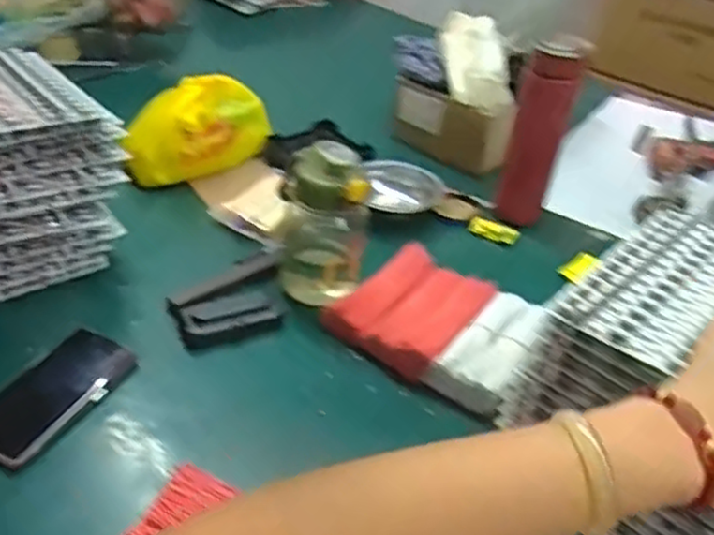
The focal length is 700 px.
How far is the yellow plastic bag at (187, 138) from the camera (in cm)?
97.0
